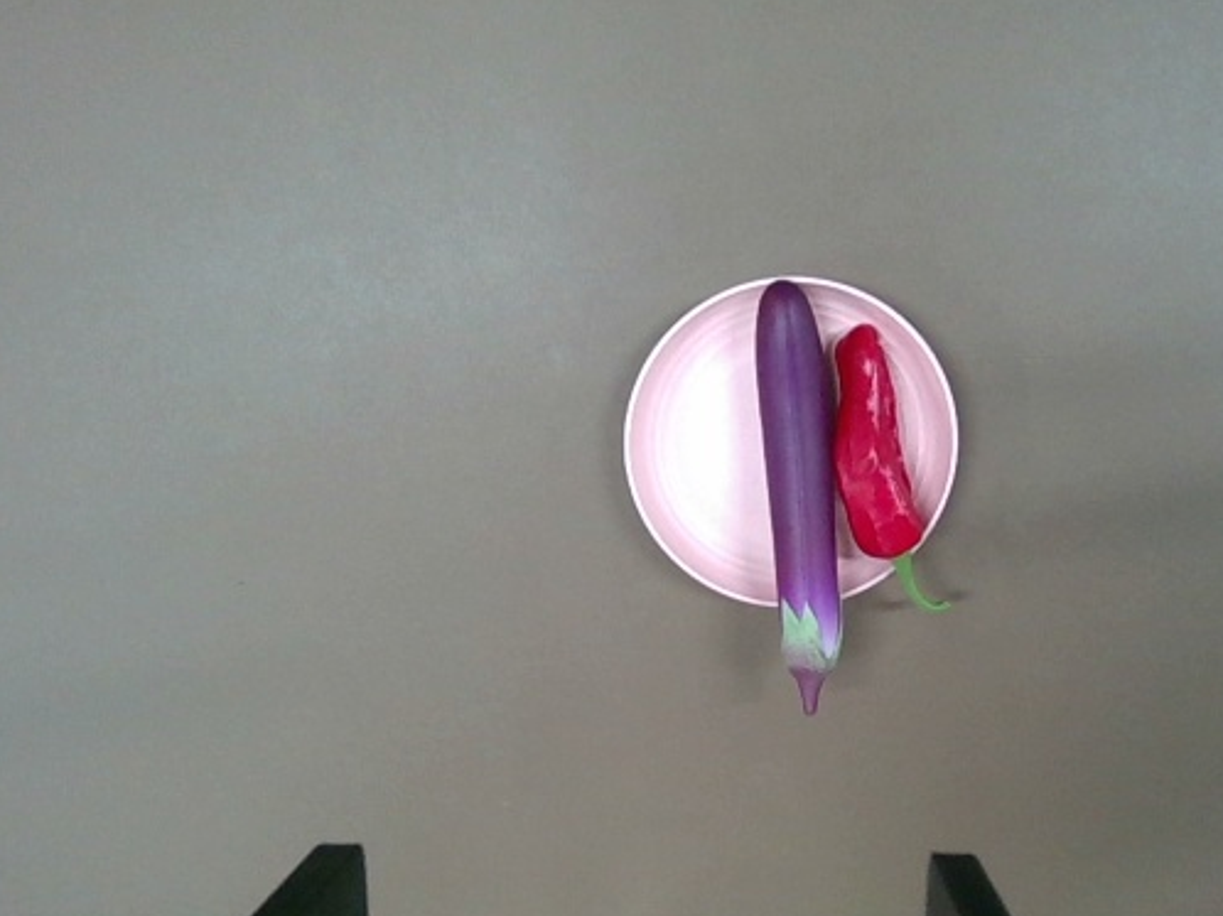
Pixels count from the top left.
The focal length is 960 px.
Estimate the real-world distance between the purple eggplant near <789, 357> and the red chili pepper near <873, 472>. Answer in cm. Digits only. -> 8.1
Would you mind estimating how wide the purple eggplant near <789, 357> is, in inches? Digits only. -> 1.4
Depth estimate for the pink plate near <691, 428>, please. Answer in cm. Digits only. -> 58.7
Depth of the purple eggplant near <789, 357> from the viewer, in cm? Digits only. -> 53.0
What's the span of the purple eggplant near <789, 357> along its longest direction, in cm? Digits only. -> 23.4
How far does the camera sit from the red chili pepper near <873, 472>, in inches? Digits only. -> 21.4
